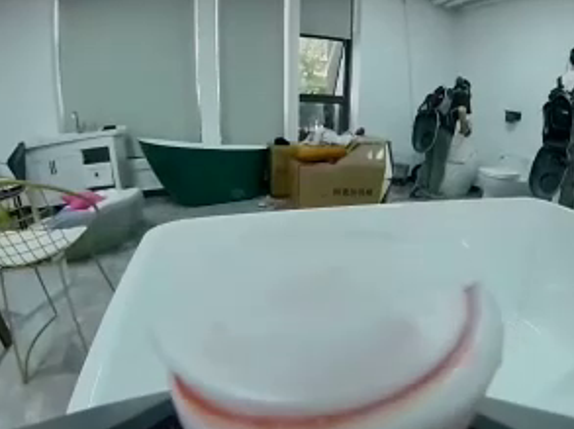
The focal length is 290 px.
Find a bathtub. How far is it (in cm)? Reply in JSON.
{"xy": [194, 173], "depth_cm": 236.3}
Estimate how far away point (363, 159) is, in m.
2.203
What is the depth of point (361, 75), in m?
3.016
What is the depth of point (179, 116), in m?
2.742
